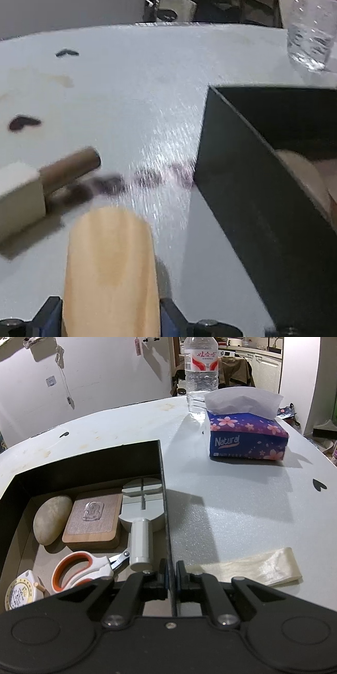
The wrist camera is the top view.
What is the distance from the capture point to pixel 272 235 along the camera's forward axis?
0.168 meters

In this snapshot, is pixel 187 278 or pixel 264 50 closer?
pixel 187 278

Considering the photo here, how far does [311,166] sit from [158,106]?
14.9 centimetres

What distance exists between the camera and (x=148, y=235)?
163mm

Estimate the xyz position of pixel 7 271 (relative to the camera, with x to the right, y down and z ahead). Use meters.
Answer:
(-0.080, 0.051, 0.173)

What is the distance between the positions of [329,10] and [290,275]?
0.422m

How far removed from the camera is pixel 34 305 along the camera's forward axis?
16.0 cm

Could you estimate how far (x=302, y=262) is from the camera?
14.8 cm

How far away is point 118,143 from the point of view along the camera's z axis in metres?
0.277

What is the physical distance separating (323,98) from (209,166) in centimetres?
10.3

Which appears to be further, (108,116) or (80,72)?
(80,72)

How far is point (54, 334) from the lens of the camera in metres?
0.108

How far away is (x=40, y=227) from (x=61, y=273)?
35 millimetres

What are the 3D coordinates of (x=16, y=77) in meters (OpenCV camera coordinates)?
(-0.153, -0.098, 0.361)

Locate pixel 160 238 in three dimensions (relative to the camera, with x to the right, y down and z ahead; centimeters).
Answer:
(-0.4, 3.8, 20.5)

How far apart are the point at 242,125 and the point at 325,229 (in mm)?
69

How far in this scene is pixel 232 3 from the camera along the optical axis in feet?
3.605

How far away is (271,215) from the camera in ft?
0.552

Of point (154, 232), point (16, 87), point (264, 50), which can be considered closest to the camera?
point (154, 232)

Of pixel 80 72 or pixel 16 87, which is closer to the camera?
pixel 16 87

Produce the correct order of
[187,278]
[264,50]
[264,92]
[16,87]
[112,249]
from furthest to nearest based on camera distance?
1. [264,50]
2. [16,87]
3. [264,92]
4. [187,278]
5. [112,249]

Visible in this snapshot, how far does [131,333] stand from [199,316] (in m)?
0.056

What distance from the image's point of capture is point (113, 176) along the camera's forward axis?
0.803ft
